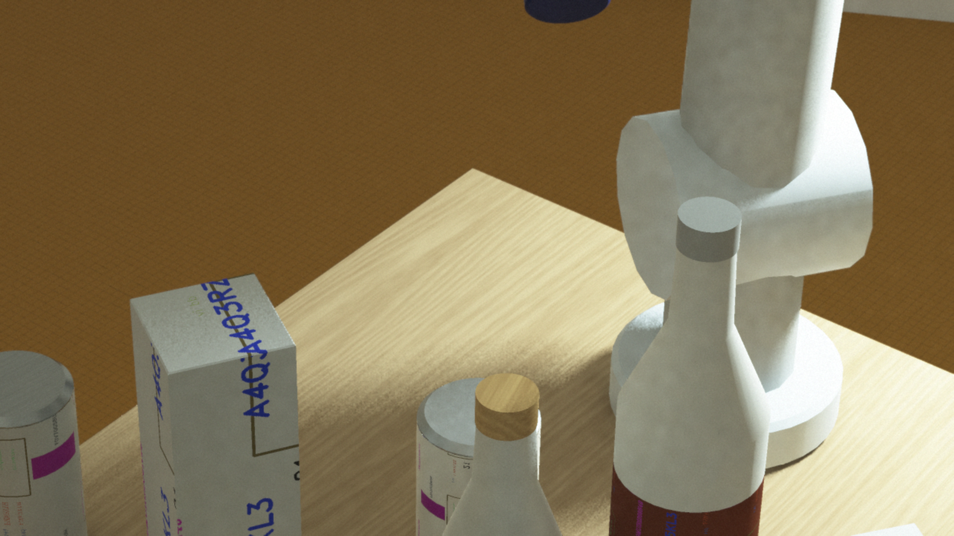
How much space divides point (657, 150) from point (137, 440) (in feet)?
1.179

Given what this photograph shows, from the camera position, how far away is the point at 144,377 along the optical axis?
1.341 m

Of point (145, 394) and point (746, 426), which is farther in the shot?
point (145, 394)

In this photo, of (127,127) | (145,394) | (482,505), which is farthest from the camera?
(127,127)

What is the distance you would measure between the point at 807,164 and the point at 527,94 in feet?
5.996

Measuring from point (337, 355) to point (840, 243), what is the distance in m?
0.334

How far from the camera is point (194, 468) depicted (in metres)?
1.325

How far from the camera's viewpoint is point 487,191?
1779 mm

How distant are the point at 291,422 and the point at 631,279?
0.420m

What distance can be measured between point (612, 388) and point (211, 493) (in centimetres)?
32.4

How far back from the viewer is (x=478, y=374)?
161.3cm

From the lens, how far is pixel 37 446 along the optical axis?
1.388m

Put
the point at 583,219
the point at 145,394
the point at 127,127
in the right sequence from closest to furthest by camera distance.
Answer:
the point at 145,394 → the point at 583,219 → the point at 127,127

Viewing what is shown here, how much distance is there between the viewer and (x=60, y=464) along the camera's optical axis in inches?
55.37

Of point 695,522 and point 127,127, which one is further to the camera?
point 127,127

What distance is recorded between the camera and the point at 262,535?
1368 millimetres

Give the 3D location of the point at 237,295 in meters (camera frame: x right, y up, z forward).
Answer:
(-0.123, -0.014, 1.339)

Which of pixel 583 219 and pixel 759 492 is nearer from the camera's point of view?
pixel 759 492

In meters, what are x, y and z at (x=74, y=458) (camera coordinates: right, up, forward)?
(-0.218, -0.103, 1.419)

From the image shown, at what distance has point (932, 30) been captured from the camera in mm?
3423

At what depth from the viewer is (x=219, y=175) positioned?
311.3cm

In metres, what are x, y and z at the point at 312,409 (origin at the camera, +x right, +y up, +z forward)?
(-0.100, -0.086, 1.582)

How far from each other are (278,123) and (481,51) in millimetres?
308
